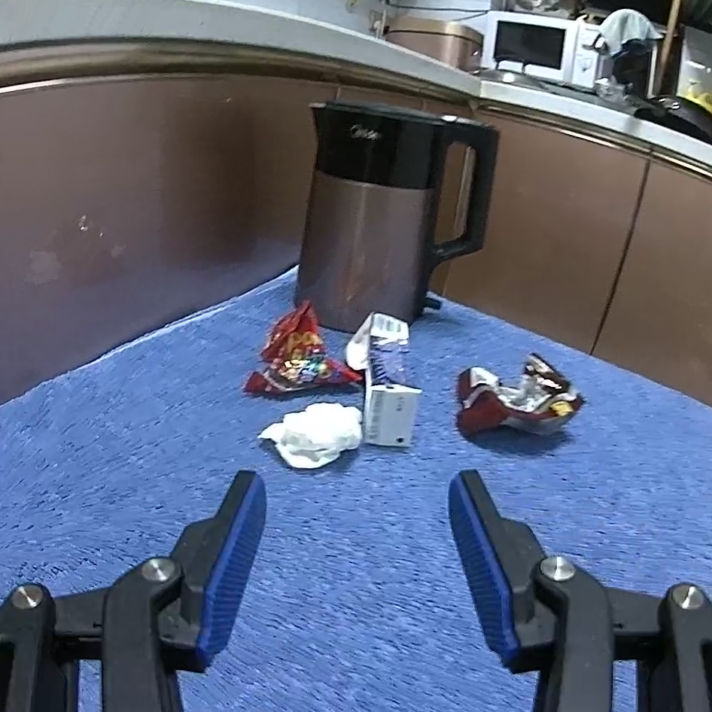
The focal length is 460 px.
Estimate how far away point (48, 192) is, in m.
0.30
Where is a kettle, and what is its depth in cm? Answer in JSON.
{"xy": [370, 251], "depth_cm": 46.3}
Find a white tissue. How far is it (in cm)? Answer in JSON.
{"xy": [316, 435], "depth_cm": 32.1}
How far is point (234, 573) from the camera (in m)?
0.08
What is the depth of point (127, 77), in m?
0.31
